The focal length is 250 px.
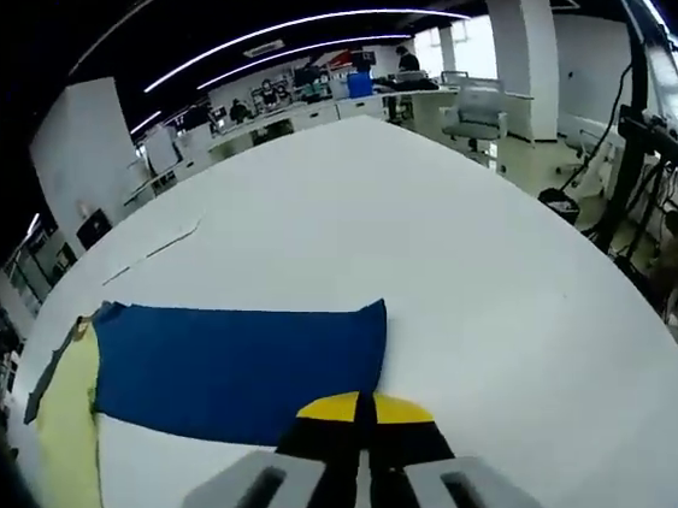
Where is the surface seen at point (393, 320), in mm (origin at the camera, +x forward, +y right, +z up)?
(153, 34, -42)

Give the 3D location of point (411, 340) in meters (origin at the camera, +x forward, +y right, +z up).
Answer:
(0.140, 0.042, -0.051)

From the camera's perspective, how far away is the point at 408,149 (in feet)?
1.132

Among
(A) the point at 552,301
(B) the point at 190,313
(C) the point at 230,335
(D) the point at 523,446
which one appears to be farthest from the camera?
(B) the point at 190,313

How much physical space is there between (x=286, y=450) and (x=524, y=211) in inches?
10.31

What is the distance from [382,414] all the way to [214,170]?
2.126 ft

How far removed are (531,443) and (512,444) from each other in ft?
0.039

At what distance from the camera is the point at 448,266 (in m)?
0.173

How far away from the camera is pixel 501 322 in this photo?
0.130m

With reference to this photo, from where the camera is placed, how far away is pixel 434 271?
0.173 metres

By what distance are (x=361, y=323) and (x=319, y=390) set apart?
0.161 feet

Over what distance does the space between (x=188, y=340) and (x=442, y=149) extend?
1.259 feet

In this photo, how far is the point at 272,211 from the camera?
0.297m

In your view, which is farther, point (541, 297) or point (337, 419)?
point (541, 297)

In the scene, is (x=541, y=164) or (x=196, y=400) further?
(x=541, y=164)

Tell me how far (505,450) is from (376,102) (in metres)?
2.358

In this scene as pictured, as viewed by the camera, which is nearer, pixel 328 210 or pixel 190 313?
pixel 190 313

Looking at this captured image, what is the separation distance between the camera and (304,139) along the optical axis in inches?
21.14

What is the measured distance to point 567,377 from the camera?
88 mm

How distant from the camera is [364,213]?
0.245 meters

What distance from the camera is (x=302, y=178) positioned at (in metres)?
0.346

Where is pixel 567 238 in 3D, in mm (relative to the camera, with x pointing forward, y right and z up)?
(159, 203, 19)

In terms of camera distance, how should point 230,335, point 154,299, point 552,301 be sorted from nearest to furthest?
point 552,301 → point 230,335 → point 154,299
